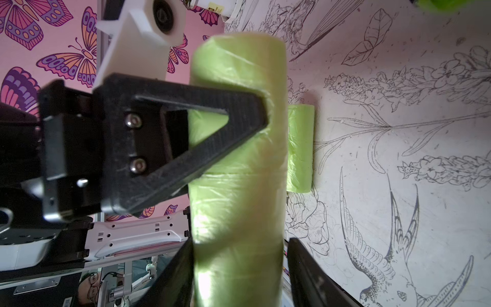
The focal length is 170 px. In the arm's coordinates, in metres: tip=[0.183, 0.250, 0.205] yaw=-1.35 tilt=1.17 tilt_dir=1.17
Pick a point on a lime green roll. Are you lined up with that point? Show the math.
Lime green roll: pixel (300, 112)
Where the gripper would land if lowered vertically: (242, 248)
Offset right in the picture ≈ -0.100 m, after correcting for the viewing angle (in raw pixels, the point is right of the landing spot)
Offset up in the picture ≈ 0.123 m
Picture right, in the arm's axes = (cos(yaw), sin(yaw)) = (cos(-1.35), sin(-1.35)) = (0.219, -0.976)
Picture up, in the arm's axes = (-sin(yaw), cos(yaw)) = (0.976, 0.219)
Move = offset right × picture right + offset up × picture up = -0.100 × (0.219, -0.976) + 0.123 × (0.976, 0.219) = (0.098, 0.125) m
New position = tip + move = (0.183, 0.250) + (0.098, 0.125) = (0.281, 0.375) m
Length of the move = √(0.098² + 0.125²) = 0.159 m
Lined up (within 0.02 m)? 0.159 ≥ 0.02, so no
